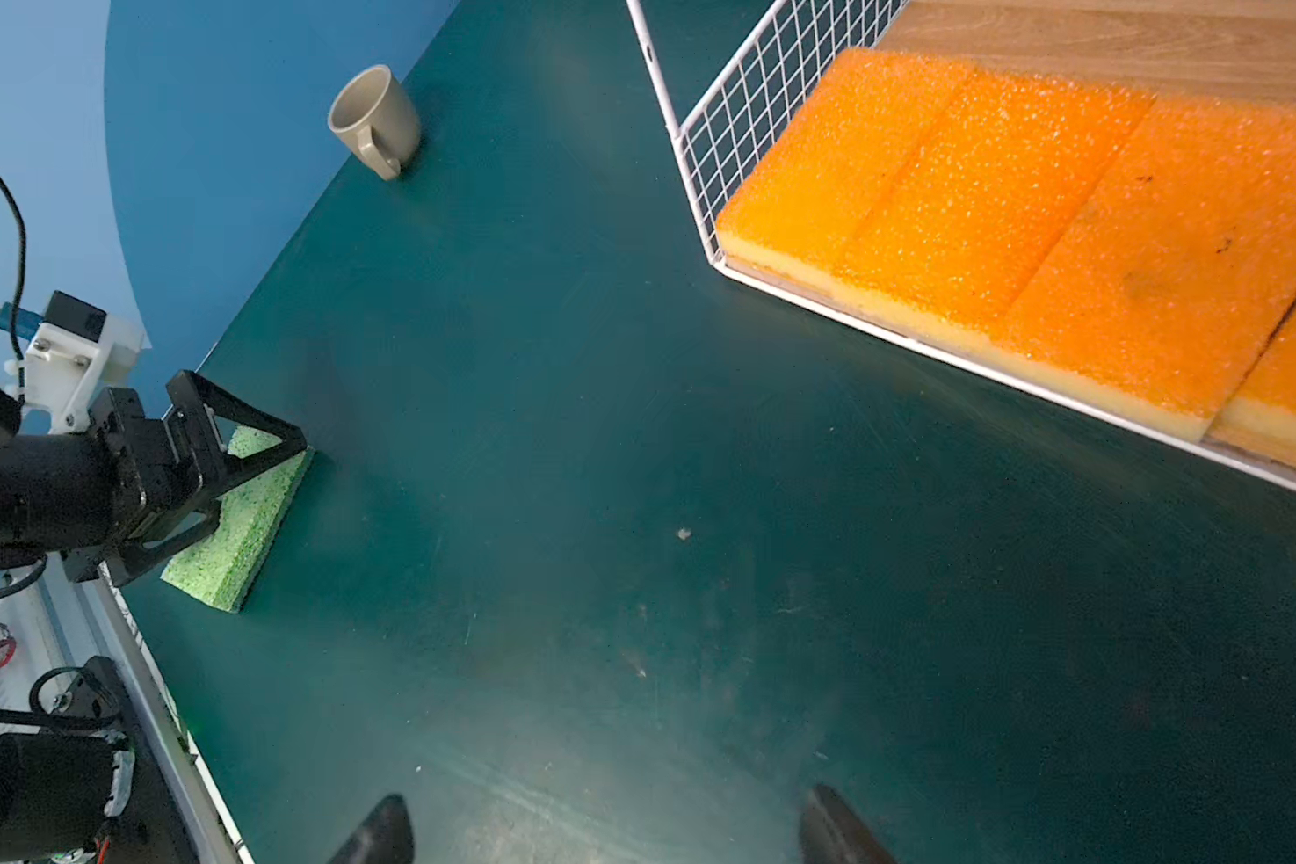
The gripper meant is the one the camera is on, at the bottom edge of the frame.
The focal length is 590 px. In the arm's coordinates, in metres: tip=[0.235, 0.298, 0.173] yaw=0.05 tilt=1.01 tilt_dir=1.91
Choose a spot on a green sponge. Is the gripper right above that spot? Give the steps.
Green sponge: pixel (216, 569)
Spot straight below the gripper: (764, 810)
Offset right in the picture: about -0.330 m
Offset up in the picture: about 0.134 m
Picture right, in the arm's axes = (cos(yaw), sin(yaw)) = (cos(0.05), sin(0.05)) = (0.999, 0.050)
Picture up, in the arm's axes = (-sin(yaw), cos(yaw)) = (-0.050, 0.999)
Move = offset right * picture right + offset up * picture up = -0.330 * (0.999, 0.050) + 0.134 * (-0.050, 0.999) = (-0.336, 0.117) m
Target = tip + move = (0.235, 0.298) + (-0.336, 0.117) = (-0.101, 0.415) m
Length of the move = sqrt((-0.336)^2 + 0.117^2) = 0.356 m
Lined up (within 0.02 m)? 0.356 >= 0.02, so no
